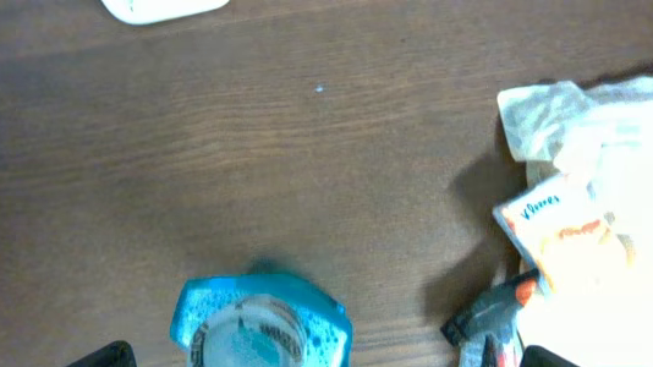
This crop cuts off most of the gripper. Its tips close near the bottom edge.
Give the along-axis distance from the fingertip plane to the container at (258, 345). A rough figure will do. Approx. 1cm
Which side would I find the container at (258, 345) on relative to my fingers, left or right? Left
